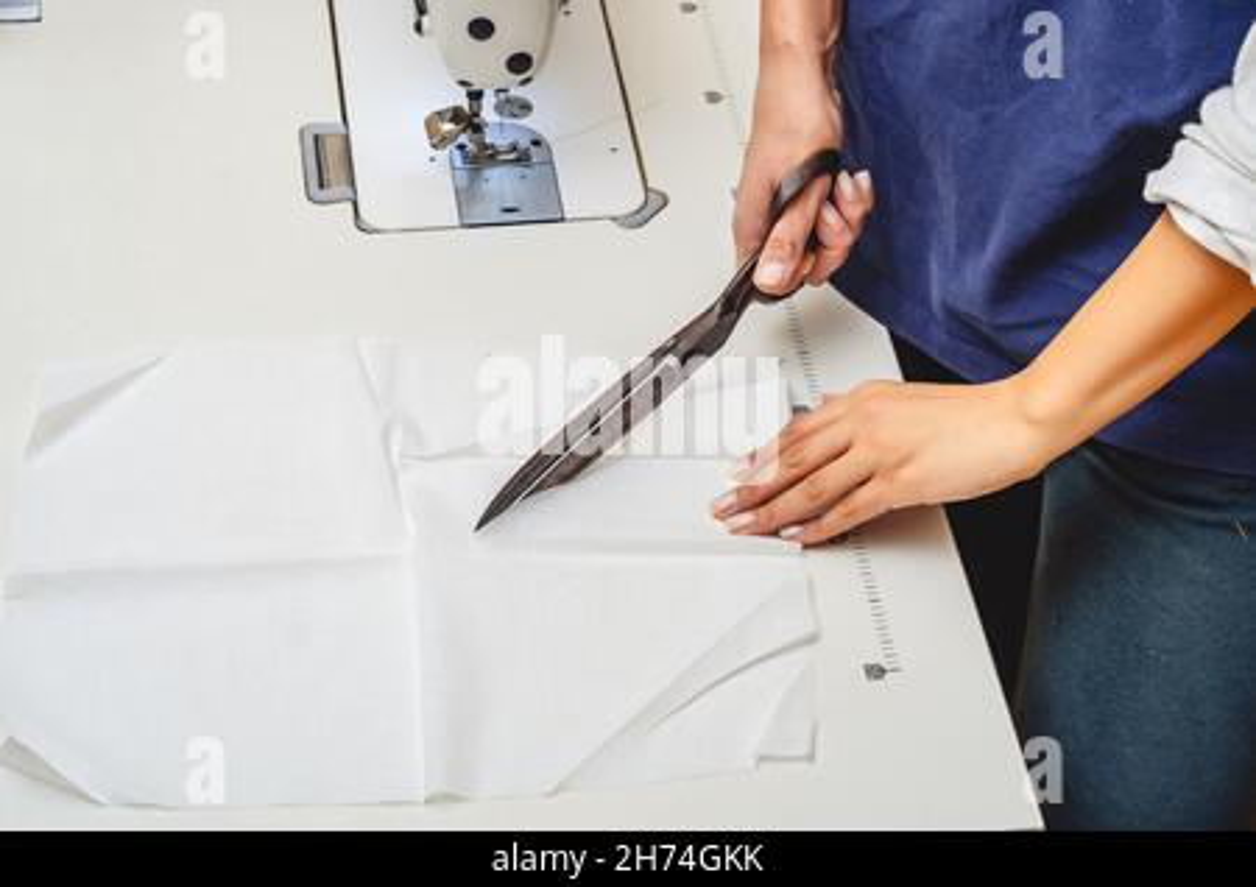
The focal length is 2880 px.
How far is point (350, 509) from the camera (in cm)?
135.7
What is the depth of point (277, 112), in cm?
159.5
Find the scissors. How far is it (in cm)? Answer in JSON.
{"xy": [651, 372], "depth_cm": 142.1}
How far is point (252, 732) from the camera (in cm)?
127.8
